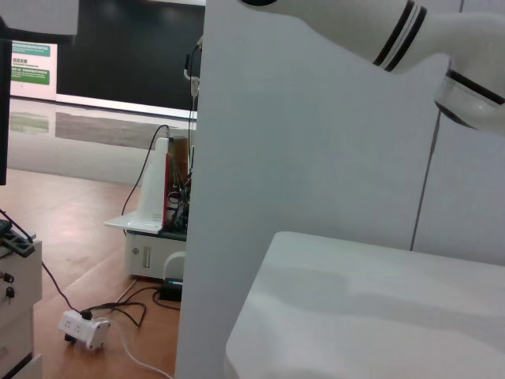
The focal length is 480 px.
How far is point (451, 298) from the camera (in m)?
0.582
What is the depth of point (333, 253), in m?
0.678
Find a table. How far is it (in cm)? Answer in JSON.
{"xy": [355, 317], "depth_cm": 50.1}
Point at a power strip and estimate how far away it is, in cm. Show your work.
Position in the image: (83, 327)
Edges: (60, 321), (106, 336)
Span in pixels = sqrt((106 - 60)**2 + (336 - 321)**2) = 48 px
Real span ~ 15.9 cm
Depth = focal length * real span / span in pixels = 480 * 15.9 / 48 = 159.0 cm
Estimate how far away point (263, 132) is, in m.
0.763
